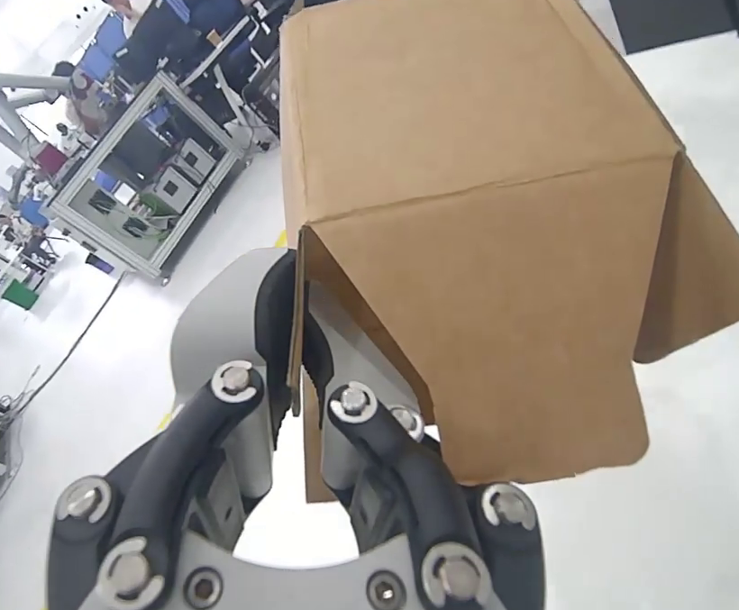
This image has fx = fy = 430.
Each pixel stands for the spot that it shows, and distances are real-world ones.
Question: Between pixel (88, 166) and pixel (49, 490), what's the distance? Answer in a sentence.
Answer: distance from pixel (88, 166) to pixel (49, 490) is roughly 2.05 metres

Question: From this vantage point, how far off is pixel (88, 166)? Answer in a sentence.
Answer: Along the camera's viewing axis, pixel (88, 166) is 2.45 metres out.

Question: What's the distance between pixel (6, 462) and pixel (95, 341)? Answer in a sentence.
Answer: The distance of pixel (6, 462) from pixel (95, 341) is about 1.21 metres.

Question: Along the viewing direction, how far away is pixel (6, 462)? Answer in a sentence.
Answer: Measured from the camera, pixel (6, 462) is 3.00 metres away.

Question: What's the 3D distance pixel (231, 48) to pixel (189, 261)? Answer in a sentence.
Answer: From pixel (231, 48) to pixel (189, 261) it is 1.53 metres.

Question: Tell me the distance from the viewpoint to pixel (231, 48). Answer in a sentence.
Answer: The distance from the camera to pixel (231, 48) is 2.80 metres.

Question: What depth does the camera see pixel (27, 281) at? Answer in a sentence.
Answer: The camera is separated from pixel (27, 281) by 6.23 metres.

